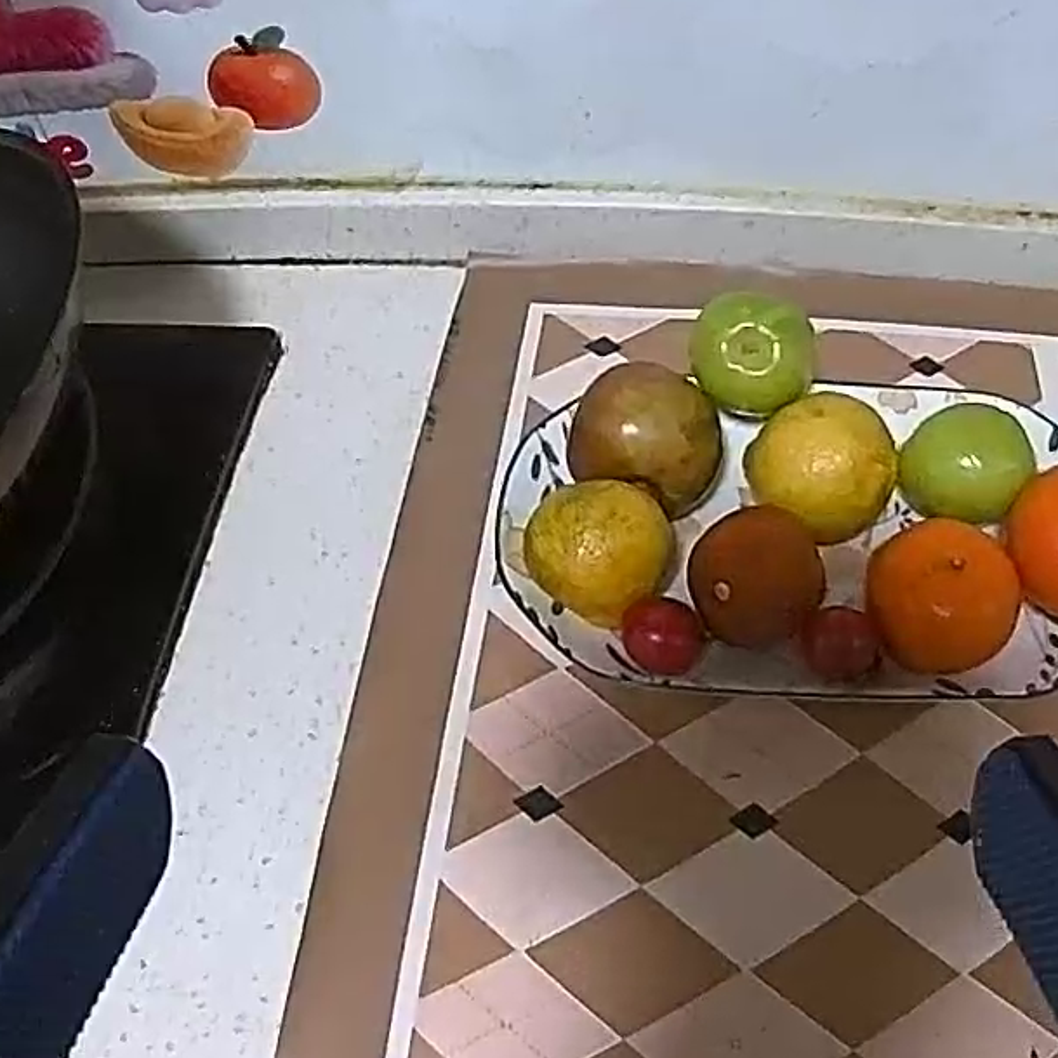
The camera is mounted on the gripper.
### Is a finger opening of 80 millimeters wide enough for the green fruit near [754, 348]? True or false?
true

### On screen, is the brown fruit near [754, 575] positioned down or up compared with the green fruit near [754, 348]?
down

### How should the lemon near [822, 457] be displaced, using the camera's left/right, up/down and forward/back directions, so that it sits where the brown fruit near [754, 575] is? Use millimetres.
32 left, then 44 down, then 26 back

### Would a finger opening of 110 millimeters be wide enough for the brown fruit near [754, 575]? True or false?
true

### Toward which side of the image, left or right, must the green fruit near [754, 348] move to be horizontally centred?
left

